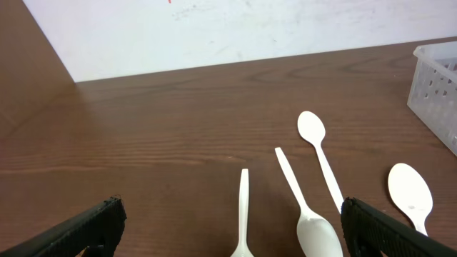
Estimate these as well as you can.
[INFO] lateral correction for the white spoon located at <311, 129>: right
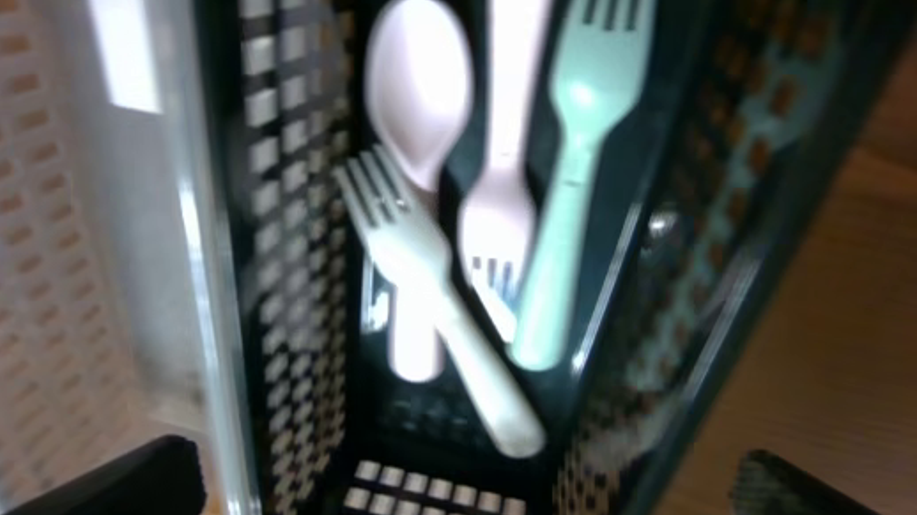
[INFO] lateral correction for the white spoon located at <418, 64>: left
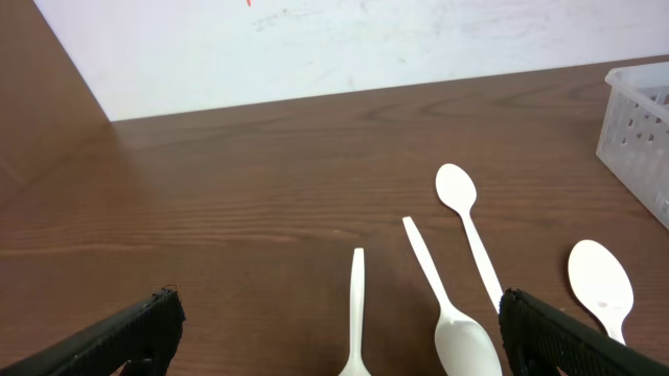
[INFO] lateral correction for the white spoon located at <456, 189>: right
